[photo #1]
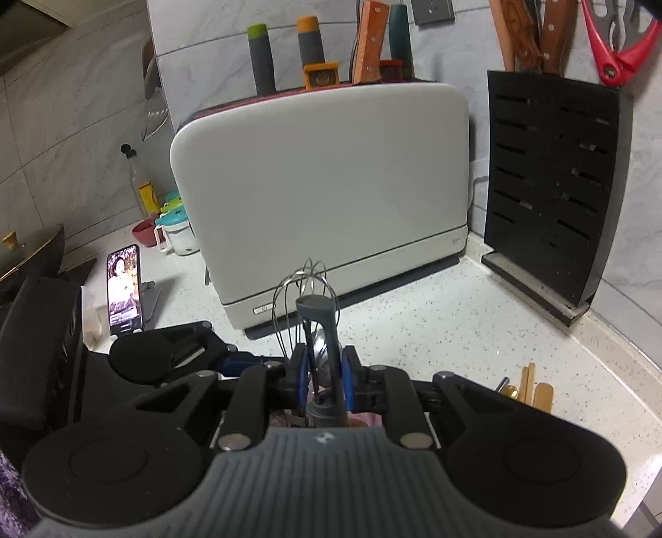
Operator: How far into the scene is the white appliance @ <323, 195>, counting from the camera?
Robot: 13.0 inches.
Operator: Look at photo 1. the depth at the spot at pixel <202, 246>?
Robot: 12.3 inches.
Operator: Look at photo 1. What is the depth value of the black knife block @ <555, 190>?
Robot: 9.3 inches.
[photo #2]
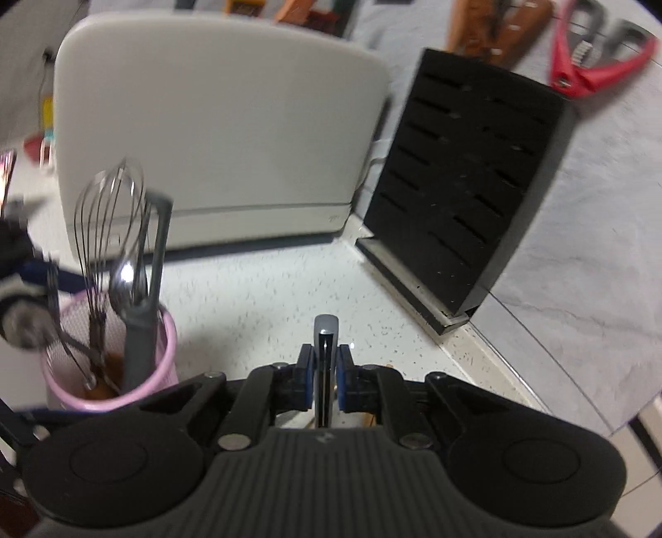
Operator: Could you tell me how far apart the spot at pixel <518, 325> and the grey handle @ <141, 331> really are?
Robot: 12.6 inches.
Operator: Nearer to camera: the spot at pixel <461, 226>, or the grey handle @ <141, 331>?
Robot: The grey handle @ <141, 331>.
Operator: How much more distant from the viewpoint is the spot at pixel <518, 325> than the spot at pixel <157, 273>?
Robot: 4.5 inches.
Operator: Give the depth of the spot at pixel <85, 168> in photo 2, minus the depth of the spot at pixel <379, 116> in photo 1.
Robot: -3.7 inches.
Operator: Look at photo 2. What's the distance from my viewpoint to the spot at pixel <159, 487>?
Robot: 1.4 inches.
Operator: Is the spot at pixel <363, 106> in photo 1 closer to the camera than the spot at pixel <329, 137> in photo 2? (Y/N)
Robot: Y.
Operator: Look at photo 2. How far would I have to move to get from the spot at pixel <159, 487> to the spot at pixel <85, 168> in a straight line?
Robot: 11.8 inches.
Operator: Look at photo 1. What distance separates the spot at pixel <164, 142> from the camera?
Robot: 27.9 inches.
